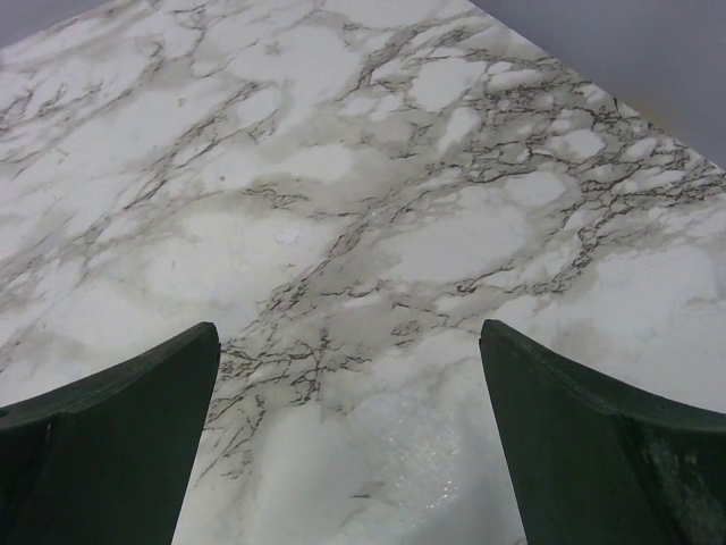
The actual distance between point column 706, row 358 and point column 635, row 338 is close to 2.9 cm.
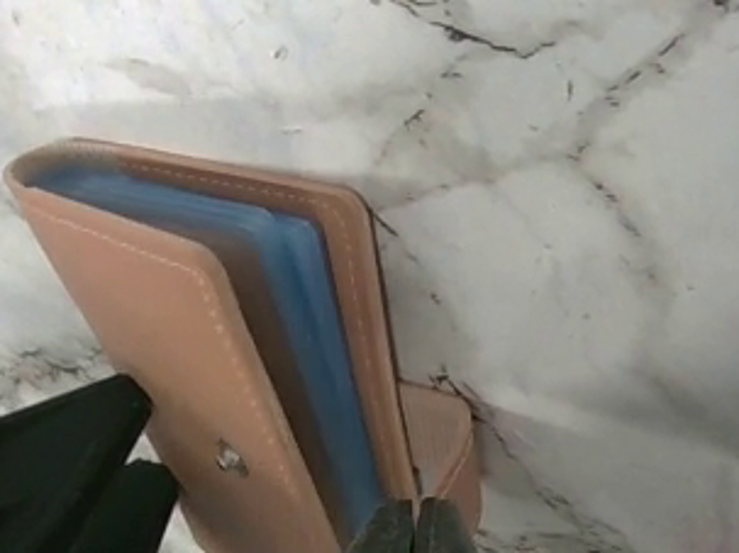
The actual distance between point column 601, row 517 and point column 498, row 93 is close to 8.1 cm.
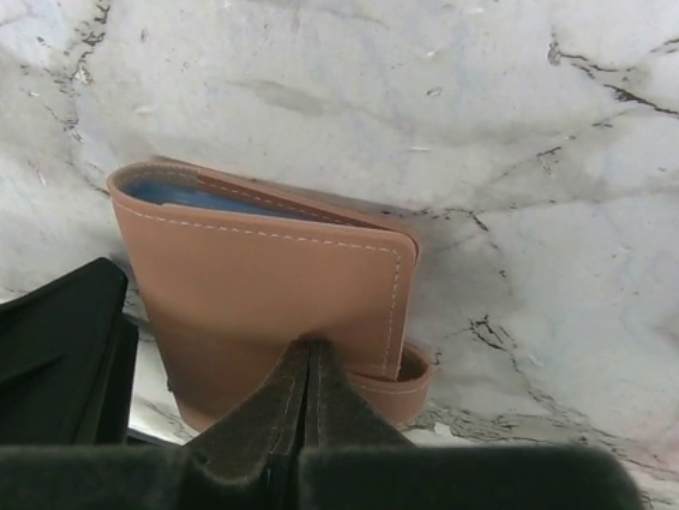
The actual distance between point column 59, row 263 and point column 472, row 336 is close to 14.1 cm.
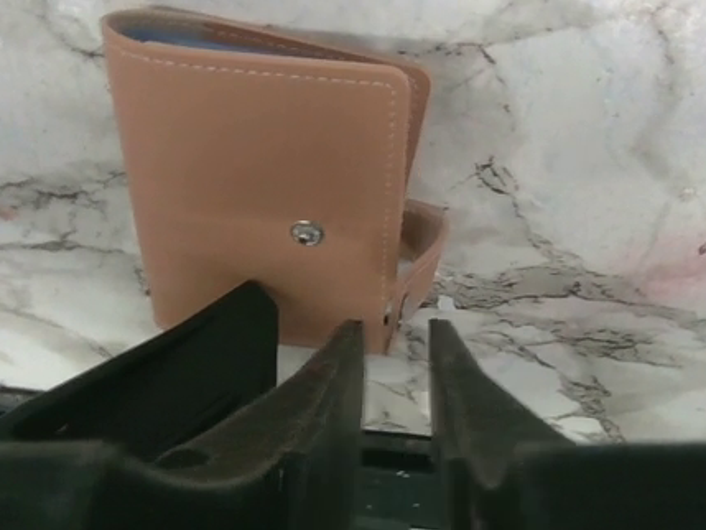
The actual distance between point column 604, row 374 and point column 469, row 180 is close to 9.4 cm.
